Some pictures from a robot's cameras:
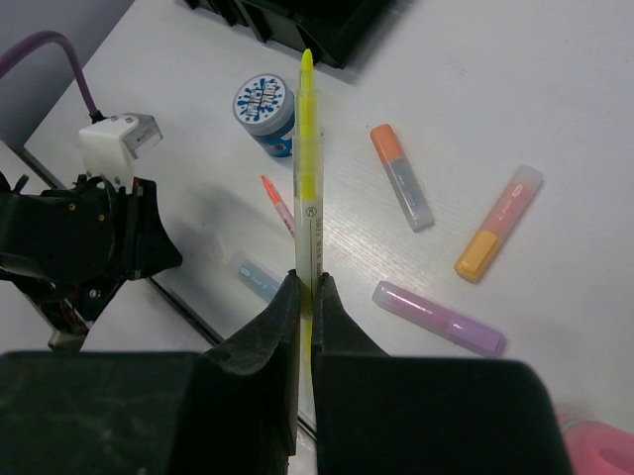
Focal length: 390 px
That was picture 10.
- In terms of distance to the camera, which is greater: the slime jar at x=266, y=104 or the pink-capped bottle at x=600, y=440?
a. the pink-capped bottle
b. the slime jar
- b
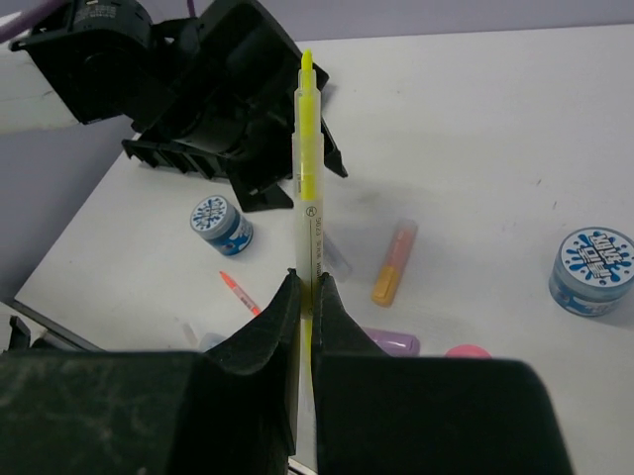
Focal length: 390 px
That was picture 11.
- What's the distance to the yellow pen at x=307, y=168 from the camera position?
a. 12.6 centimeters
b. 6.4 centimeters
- a
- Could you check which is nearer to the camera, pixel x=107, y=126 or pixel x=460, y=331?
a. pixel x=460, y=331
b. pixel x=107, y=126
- a
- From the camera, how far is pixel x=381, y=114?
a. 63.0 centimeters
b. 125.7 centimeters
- a
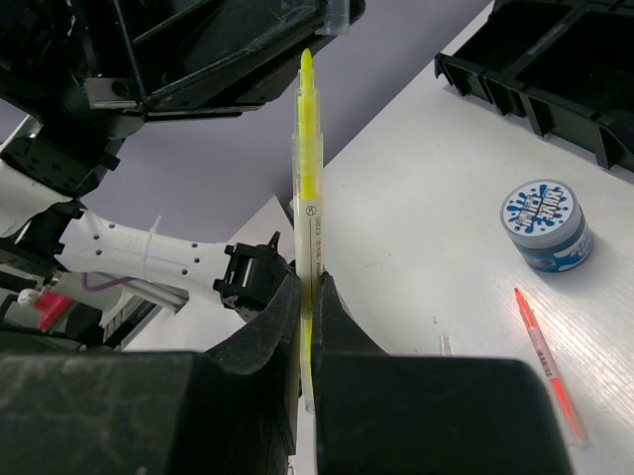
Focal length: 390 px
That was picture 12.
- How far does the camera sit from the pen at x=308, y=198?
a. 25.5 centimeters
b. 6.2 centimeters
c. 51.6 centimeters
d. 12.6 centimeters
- d
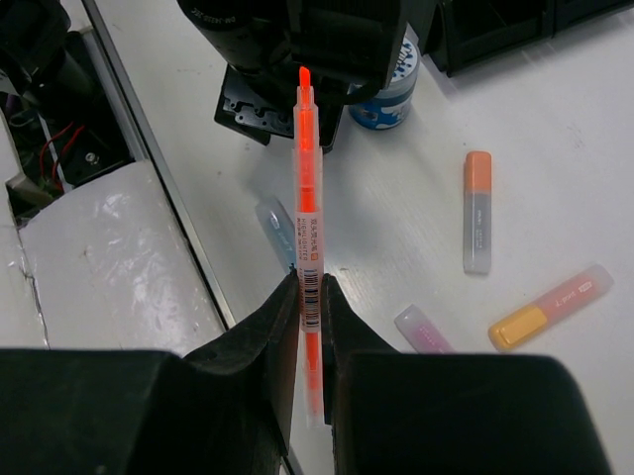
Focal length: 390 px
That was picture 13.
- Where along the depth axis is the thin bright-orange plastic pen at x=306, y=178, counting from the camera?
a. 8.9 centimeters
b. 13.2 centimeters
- b
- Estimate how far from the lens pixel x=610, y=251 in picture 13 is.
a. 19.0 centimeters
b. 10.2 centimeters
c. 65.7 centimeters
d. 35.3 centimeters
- d
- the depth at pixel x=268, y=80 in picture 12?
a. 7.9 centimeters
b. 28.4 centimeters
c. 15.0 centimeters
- c
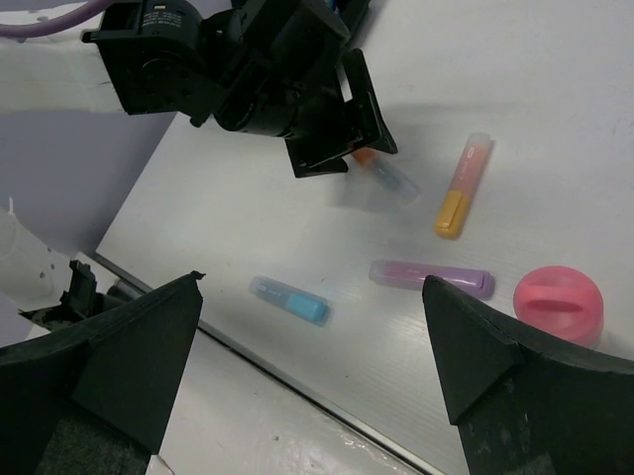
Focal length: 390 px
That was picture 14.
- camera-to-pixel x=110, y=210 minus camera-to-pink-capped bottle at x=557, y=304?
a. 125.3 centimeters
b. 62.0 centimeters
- b
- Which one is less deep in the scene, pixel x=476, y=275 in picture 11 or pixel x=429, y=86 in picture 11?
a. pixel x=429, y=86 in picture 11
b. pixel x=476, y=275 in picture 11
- b
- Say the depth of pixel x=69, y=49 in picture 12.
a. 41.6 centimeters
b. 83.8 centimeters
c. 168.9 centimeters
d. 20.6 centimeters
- d
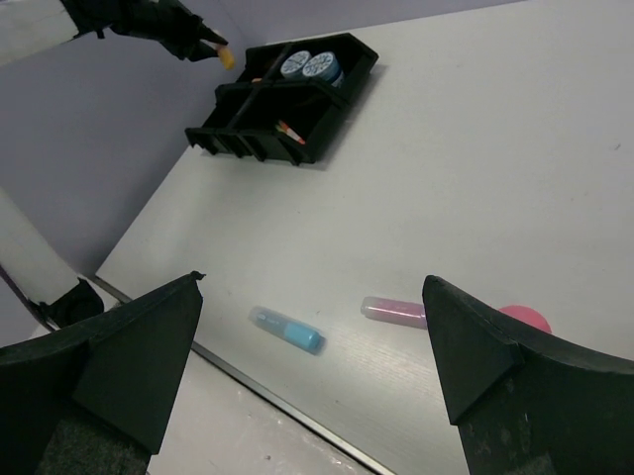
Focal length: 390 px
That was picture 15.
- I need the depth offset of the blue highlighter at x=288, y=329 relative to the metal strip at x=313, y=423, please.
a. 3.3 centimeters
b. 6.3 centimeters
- b
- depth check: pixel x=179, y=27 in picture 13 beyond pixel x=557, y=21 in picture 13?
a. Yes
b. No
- a
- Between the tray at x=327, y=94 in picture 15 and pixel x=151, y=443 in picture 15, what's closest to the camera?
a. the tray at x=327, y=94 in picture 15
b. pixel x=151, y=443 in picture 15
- b
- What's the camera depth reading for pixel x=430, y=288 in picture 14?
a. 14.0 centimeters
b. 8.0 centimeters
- a
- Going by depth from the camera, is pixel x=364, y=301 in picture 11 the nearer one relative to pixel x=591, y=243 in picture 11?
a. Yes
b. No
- b
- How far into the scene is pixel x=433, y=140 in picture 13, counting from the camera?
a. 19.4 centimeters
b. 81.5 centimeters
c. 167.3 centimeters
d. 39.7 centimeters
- d
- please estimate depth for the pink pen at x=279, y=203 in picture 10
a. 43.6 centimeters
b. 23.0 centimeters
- a
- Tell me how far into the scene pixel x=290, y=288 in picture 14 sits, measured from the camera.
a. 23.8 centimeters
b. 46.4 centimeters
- b
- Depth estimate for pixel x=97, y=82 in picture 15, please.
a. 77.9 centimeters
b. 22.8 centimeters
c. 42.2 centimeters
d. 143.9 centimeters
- a
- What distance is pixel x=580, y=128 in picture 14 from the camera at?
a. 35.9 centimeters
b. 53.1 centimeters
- a
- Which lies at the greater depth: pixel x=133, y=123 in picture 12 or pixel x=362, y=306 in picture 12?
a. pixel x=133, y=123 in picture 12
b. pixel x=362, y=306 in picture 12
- b
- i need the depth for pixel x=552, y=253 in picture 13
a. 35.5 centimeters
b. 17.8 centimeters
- a
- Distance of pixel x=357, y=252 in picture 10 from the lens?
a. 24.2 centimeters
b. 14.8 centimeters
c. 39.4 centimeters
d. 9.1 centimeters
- c
